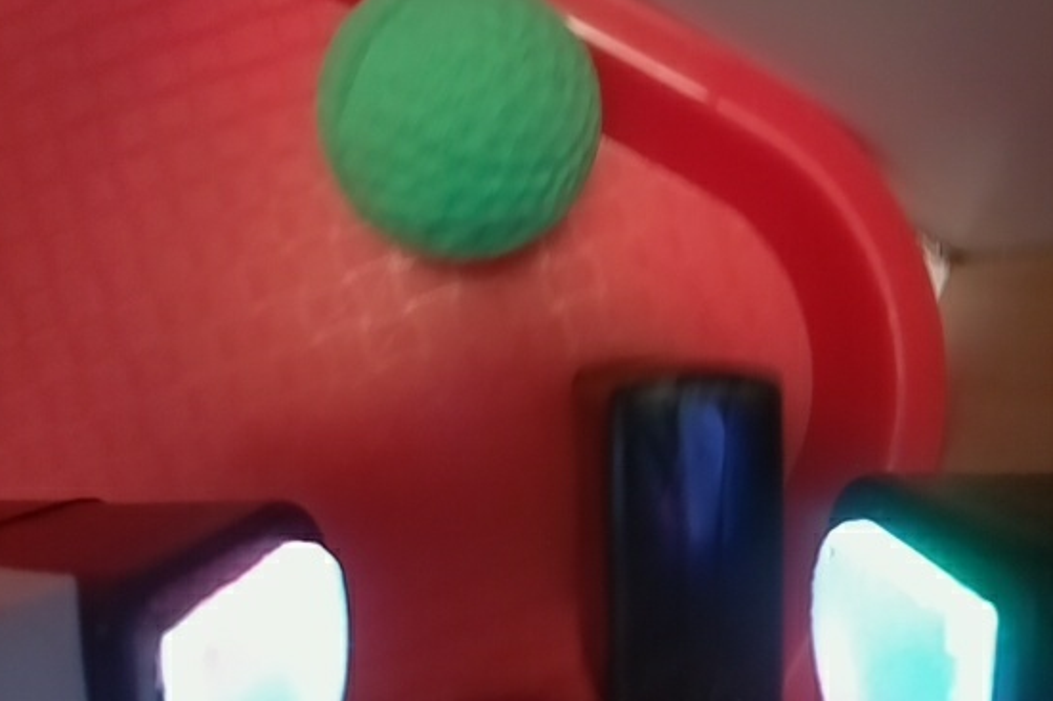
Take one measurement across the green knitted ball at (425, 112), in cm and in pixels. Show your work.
Real span ≈ 3.7 cm
Opposite edges: (318, 112), (599, 112)
Span in the image = 599 - 318 = 281 px
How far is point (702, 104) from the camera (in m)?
0.10
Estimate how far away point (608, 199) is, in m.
0.12
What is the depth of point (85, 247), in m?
0.10
